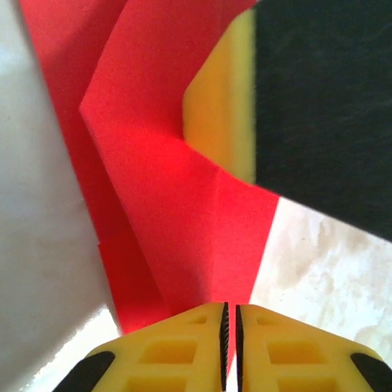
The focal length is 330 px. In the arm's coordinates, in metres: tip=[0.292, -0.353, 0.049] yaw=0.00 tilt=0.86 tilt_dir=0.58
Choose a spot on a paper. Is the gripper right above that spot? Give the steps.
Paper: pixel (169, 189)
Where the gripper would land: (170, 293)
Error right in the picture ~ -0.001 m
Error up in the picture ~ 0.037 m
Picture right, in the arm's axes = (cos(yaw), sin(yaw)) = (cos(0.00), sin(0.00)) = (1.000, 0.000)
Picture up, in the arm's axes = (-sin(yaw), cos(yaw)) = (0.000, 1.000)
Move = error right * picture right + error up * picture up = -0.001 * (1.000, 0.000) + 0.037 * (0.000, 1.000) = (-0.001, 0.037) m
Goal = tip + move = (0.292, -0.353) + (-0.001, 0.037) = (0.291, -0.316) m
Distance to move = sqrt((-0.001)**2 + 0.037**2) = 0.037 m
Lined up (within 0.02 m)? 0.037 >= 0.02, so no
